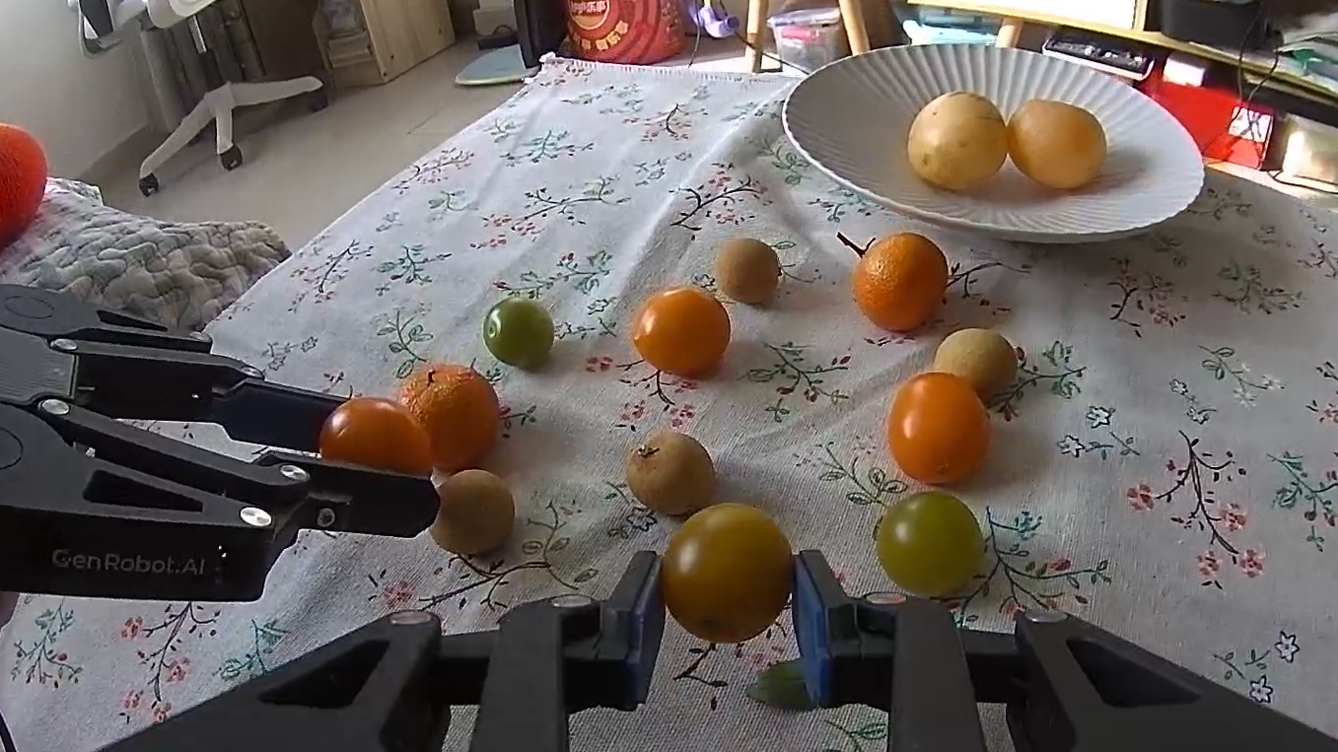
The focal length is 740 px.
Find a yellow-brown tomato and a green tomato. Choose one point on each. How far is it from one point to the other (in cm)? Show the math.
Yellow-brown tomato: pixel (726, 571), depth ≈ 13.1 cm
Green tomato: pixel (931, 541), depth ≈ 18.6 cm
Difference in the image plane ≈ 5.4 cm
Depth difference = 18.6 − 13.1 = 5.5 cm
Total distance = √(difference in the image plane² + depth difference²) = √(5.4² + 5.5²) = 7.7 cm
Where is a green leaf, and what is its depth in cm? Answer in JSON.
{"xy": [780, 682], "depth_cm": 18.2}
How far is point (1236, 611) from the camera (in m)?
0.172
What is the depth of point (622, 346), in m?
0.281
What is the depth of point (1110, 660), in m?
0.076
